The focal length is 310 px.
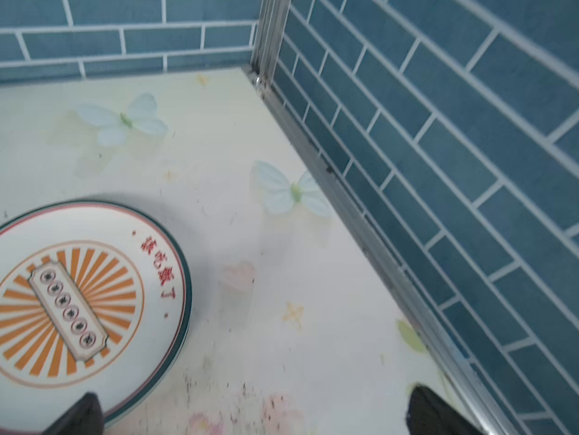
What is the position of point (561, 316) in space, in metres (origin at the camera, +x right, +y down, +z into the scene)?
(0.242, 0.084, 0.310)

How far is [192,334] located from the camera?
10.83 inches

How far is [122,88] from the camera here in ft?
1.40

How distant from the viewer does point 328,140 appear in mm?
513

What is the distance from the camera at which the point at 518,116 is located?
0.994 feet

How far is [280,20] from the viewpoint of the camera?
524 millimetres

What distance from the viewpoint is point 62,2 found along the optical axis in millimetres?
366

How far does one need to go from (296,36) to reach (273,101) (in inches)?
3.98

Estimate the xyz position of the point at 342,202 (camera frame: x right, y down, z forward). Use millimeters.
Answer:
(77, -20, 488)

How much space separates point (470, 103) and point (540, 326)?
0.21m

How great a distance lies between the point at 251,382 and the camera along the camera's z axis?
269 millimetres

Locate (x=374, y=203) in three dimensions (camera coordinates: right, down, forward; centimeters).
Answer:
(11.8, -1.7, 46.4)

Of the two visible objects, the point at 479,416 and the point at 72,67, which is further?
the point at 72,67

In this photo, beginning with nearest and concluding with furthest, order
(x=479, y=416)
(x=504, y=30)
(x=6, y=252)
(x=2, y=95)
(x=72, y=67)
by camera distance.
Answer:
1. (x=6, y=252)
2. (x=504, y=30)
3. (x=479, y=416)
4. (x=2, y=95)
5. (x=72, y=67)

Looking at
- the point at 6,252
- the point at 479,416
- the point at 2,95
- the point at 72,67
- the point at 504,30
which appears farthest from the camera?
the point at 72,67

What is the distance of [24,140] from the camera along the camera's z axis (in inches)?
13.07

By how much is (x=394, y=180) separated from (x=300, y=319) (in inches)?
8.56

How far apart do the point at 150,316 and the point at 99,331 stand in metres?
0.04

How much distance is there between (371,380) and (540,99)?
0.27 m

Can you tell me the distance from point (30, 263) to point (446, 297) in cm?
44.4

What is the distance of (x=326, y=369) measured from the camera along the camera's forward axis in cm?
29.8

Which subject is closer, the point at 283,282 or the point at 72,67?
the point at 283,282
